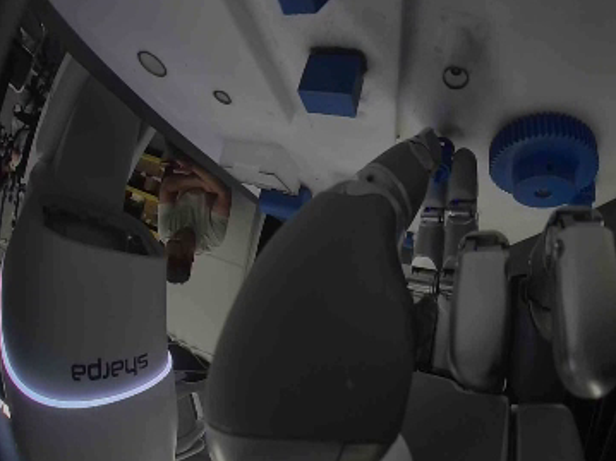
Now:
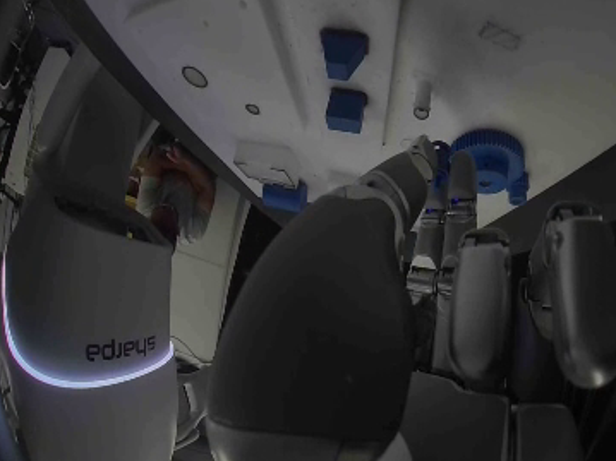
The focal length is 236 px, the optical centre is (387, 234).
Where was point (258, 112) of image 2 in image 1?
[229, 101]
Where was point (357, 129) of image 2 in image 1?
[351, 109]
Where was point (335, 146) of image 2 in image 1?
[334, 142]
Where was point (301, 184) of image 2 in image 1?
[303, 189]
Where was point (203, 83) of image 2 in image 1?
[162, 70]
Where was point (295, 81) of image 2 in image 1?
[266, 50]
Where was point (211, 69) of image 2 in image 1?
[166, 52]
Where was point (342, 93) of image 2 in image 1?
[325, 54]
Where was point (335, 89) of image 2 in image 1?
[315, 50]
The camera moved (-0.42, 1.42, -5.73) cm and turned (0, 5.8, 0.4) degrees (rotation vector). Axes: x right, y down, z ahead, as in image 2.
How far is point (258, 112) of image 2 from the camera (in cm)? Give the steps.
Same point in image 1: (229, 101)
Lens distortion: too large to triangulate
Estimated depth ≈ 16.1 cm
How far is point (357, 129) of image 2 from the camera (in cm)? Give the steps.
Same point in image 1: (351, 109)
Lens distortion: too large to triangulate
Estimated depth ≈ 13.8 cm
